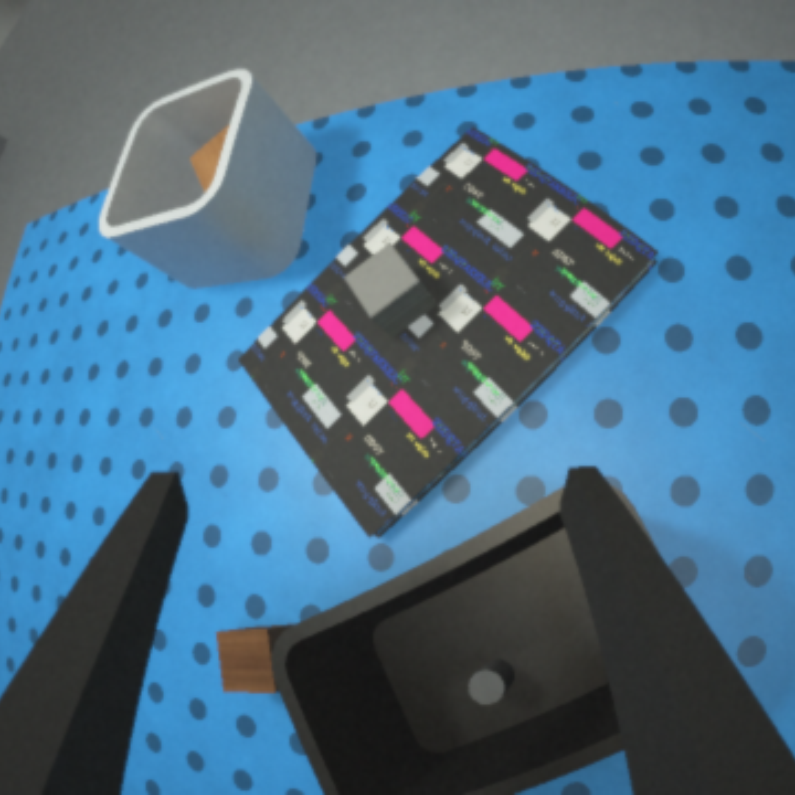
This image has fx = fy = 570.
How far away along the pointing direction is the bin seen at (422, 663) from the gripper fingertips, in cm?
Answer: roughly 4 centimetres
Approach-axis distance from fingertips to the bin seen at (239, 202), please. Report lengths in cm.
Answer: roughly 20 centimetres
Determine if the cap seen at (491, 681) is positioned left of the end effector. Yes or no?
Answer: no
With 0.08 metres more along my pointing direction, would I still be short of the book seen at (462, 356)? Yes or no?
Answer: yes
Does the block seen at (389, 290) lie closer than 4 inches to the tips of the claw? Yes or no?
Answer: no
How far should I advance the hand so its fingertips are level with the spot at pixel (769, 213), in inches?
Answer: roughly 6 inches
